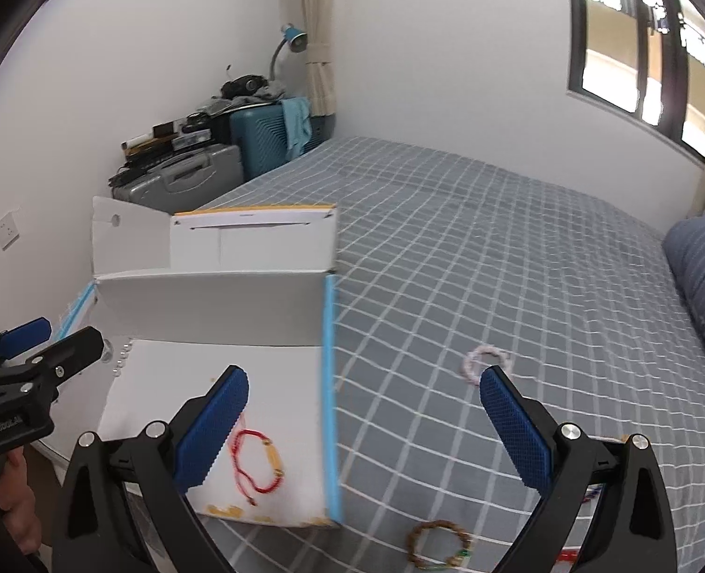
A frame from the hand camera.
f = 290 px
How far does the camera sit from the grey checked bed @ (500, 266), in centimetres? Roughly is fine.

54 centimetres.

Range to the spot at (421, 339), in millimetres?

384 millimetres.

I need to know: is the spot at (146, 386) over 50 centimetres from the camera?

No.

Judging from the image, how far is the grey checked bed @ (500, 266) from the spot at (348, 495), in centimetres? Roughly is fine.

51 centimetres.

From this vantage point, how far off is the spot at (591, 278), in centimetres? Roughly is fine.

52 centimetres.

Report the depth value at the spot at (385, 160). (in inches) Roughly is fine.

39 inches.

